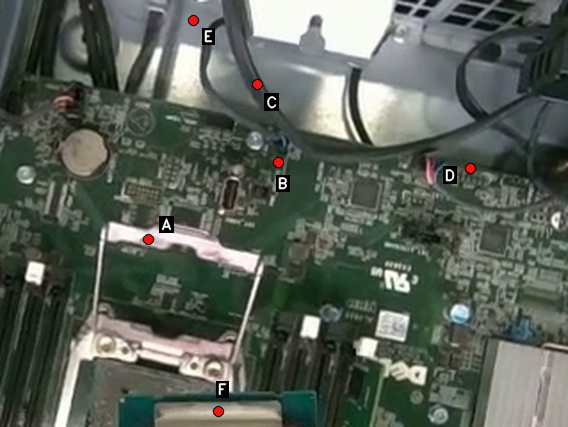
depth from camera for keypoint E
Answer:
The range from the camera to keypoint E is 325 millimeters.
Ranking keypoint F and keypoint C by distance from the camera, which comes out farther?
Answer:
Comparing keypoint C and keypoint F, the more distant object is keypoint C.
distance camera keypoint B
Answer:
From where the picture was taken, keypoint B is about 311 millimeters away.
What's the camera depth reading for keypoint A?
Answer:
The camera is separated from keypoint A by 300 millimeters.
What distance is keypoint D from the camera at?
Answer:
The estimated depth of keypoint D from the camera is 322 millimeters.
